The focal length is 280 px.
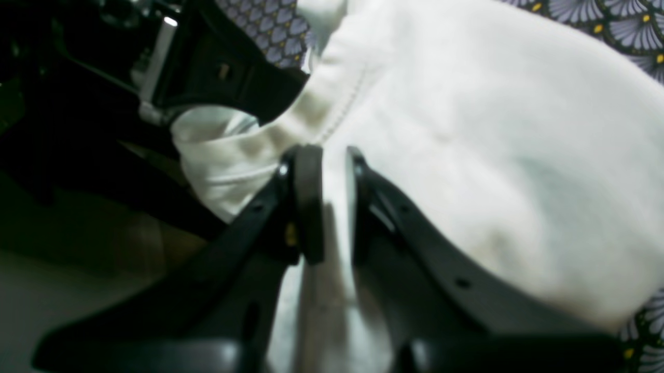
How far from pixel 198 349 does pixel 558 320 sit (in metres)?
0.06

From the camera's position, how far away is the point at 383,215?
8.5 cm

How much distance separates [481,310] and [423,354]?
0.02 meters

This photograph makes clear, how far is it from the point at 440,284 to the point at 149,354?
0.166 ft

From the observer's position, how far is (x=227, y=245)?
2.75 inches

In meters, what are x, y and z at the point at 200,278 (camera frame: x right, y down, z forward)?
(-0.028, 0.019, 0.060)

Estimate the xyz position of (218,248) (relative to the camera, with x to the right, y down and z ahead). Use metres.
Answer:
(-0.028, 0.015, 0.069)

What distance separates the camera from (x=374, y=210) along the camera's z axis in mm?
90

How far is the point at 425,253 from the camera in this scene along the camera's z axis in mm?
66

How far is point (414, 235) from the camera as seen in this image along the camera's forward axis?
0.07m

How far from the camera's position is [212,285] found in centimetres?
5.8

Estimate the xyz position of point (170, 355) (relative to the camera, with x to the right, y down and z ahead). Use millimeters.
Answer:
(-22, 23, 38)

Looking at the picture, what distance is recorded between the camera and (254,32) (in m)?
0.34

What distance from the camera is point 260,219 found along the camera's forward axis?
8.0 centimetres

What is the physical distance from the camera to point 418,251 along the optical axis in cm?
6.7
